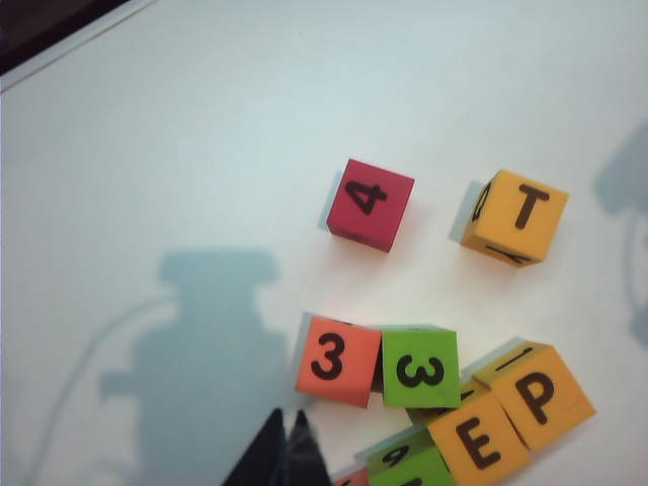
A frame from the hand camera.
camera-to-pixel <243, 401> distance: 14.4 inches.
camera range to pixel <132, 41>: 16.3 inches.
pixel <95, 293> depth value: 15.2 inches.
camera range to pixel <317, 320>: 12.6 inches.
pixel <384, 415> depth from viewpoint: 14.1 inches.
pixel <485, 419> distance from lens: 12.0 inches.
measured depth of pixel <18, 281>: 15.4 inches.
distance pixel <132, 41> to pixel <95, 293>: 8.9 inches.
